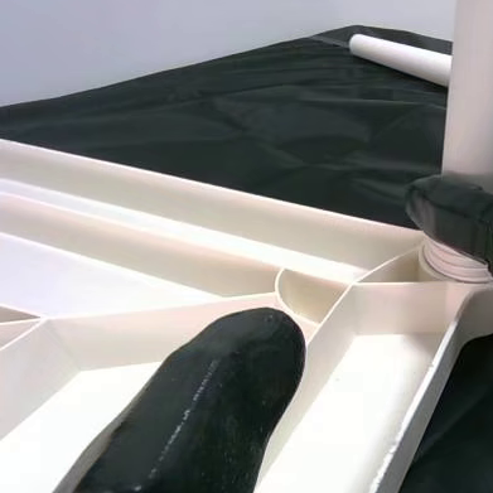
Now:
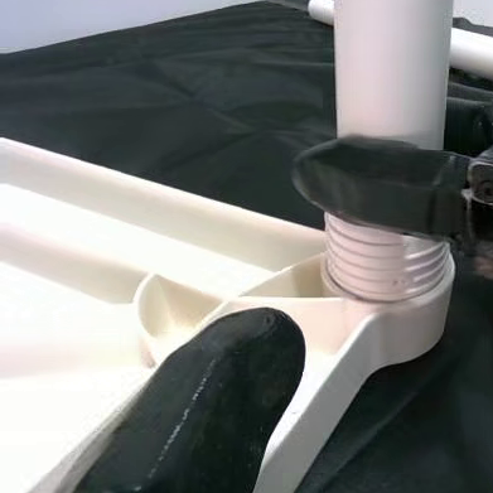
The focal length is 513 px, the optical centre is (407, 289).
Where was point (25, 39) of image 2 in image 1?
[94, 81]
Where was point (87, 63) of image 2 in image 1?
[149, 102]
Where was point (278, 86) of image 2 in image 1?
[324, 121]
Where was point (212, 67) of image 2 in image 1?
[262, 104]
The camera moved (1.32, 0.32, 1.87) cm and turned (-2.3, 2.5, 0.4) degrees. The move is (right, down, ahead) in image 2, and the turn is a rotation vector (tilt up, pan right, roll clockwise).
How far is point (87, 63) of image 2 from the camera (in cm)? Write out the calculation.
Same point in image 1: (149, 102)
Lens distortion: small
Corrected for the turn = (149, 102) rotated by (2.3, -2.5, -0.4) degrees = (114, 76)
Disparity in x = 114 - 87 = 27 px
Pixels from centre = 114 - 407 = -293 px
Depth = (focal length * move right - pixels from centre * move ahead) / disparity = (513 * 1.32 - (-293) * 1.87) / 27 = (677.16 - (-547.91)) / 27 = 1225.07 / 27 = 45.4 cm
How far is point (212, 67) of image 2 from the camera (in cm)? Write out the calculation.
Same point in image 1: (262, 104)
Lens distortion: small
Corrected for the turn = (262, 104) rotated by (2.3, -2.5, -0.4) degrees = (234, 79)
Disparity in x = 234 - 212 = 22 px
Pixels from centre = 234 - 407 = -173 px
Depth = (focal length * move right - pixels from centre * move ahead) / disparity = (513 * 1.32 - (-173) * 1.87) / 22 = (677.16 - (-323.51)) / 22 = 1000.67 / 22 = 45.5 cm
